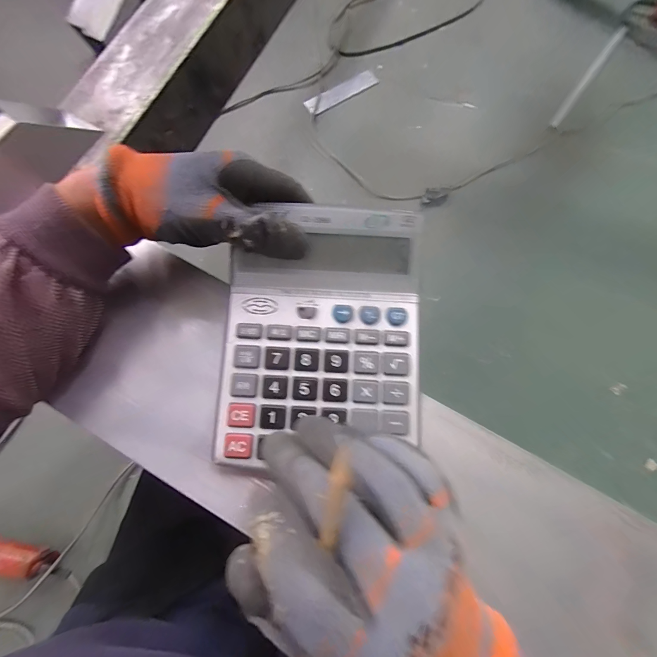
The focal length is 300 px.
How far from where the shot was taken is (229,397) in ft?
0.717

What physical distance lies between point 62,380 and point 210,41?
17.98 inches

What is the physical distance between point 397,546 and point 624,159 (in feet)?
3.979

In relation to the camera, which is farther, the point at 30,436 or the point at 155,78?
the point at 30,436

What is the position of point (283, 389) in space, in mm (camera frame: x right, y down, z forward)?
(-33, 44, 219)

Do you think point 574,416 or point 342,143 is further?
point 342,143

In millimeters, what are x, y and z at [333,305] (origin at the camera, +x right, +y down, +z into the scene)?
(4, -18, 231)

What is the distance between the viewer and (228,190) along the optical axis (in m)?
0.200

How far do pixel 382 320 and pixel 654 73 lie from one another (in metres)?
1.405

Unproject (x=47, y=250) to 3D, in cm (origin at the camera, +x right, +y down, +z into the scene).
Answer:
(-17.6, -4.9, 18.8)

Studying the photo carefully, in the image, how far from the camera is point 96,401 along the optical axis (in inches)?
9.26

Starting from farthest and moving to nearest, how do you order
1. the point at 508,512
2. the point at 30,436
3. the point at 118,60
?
1. the point at 30,436
2. the point at 118,60
3. the point at 508,512

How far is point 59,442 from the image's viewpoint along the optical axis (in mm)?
682

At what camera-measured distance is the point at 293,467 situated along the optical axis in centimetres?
14.7

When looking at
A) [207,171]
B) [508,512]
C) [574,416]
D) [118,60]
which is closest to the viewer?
[207,171]

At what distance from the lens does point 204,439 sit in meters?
0.224

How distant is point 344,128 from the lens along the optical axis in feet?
2.969

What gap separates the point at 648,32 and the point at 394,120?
88.6cm

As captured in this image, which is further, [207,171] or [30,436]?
[30,436]

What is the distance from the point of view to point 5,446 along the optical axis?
678 mm

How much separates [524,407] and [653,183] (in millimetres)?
712

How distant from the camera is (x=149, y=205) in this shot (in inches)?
7.55

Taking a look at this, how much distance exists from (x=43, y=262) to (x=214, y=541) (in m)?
0.327
